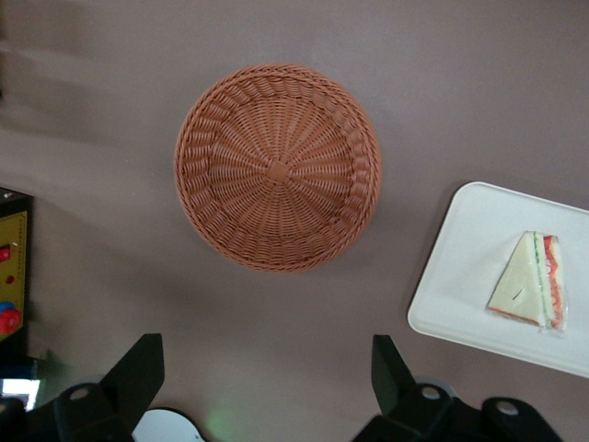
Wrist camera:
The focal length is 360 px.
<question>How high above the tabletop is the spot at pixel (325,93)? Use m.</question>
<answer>It's 0.052 m up.</answer>
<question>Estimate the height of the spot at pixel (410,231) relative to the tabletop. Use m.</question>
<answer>Its height is 0.000 m.</answer>
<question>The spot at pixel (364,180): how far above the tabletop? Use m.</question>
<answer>It's 0.037 m up.</answer>
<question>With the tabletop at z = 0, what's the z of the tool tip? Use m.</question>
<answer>The tips are 0.410 m up.</answer>
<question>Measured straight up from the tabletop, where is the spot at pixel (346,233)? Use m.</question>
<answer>Its height is 0.050 m.</answer>
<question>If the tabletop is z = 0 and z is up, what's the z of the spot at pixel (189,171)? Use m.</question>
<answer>It's 0.039 m up.</answer>
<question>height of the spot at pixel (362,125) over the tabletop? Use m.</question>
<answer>It's 0.057 m up.</answer>
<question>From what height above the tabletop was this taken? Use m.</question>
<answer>It's 0.551 m up.</answer>
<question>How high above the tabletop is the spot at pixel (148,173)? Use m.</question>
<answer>It's 0.000 m up.</answer>
